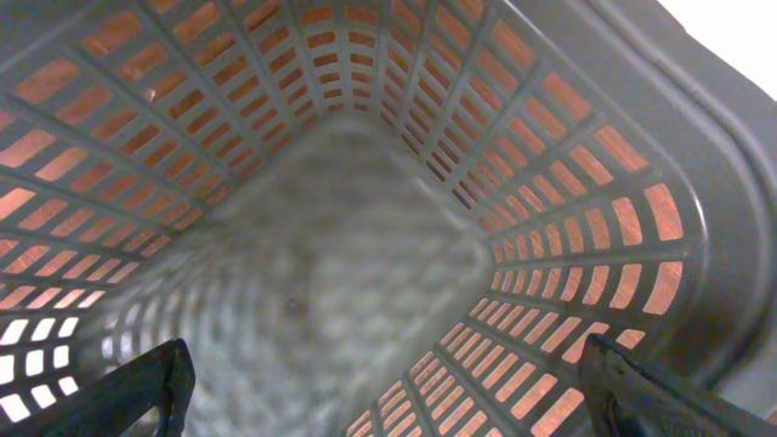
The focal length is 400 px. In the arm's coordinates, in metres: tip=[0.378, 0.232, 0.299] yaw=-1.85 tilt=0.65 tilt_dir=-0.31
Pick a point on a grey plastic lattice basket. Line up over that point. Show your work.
Grey plastic lattice basket: at (546, 121)
Spot straight below the gripper: (380, 313)
Gap right in the picture ≈ 0.085 m
Gap up in the picture ≈ 0.106 m
Picture right, in the arm's axes = (cos(yaw), sin(yaw)) = (cos(-1.85), sin(-1.85)) = (-0.276, -0.961)
Picture up, in the arm's axes = (-sin(yaw), cos(yaw)) = (0.961, -0.276)
Move = gap right × picture right + gap up × picture up = 0.085 × (-0.276, -0.961) + 0.106 × (0.961, -0.276) = (0.078, -0.111) m
New position = tip + move = (0.378, 0.232) + (0.078, -0.111) = (0.456, 0.121) m
Distance to move = √(0.078² + (-0.111)²) = 0.136 m
Lined up to begin with (within 0.02 m)? 0.136 ≥ 0.02, so no
